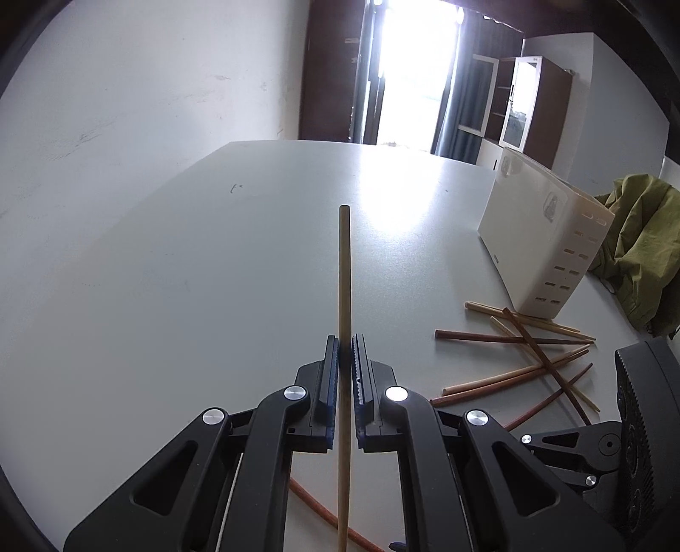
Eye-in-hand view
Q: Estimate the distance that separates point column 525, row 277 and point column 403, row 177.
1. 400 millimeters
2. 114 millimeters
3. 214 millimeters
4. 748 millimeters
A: 1. 400 millimeters
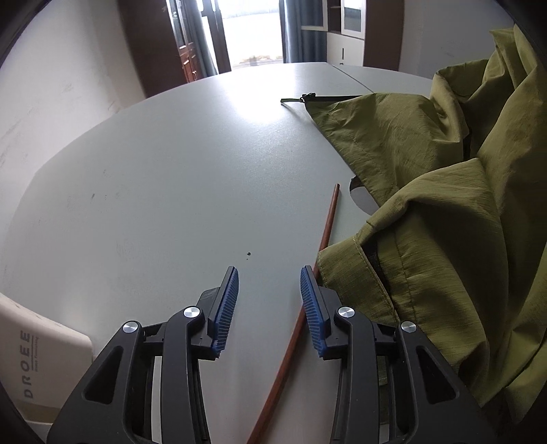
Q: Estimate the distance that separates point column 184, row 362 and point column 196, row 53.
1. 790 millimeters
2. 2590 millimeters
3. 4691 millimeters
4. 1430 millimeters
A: 2. 2590 millimeters
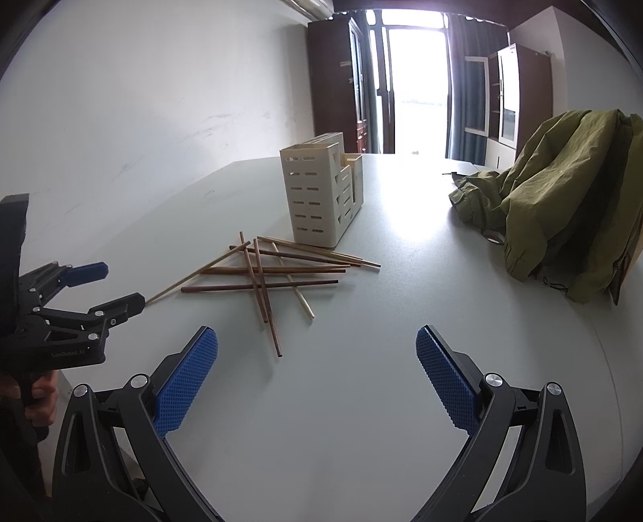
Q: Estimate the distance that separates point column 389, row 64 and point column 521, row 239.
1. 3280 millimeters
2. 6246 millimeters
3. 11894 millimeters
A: 1. 3280 millimeters
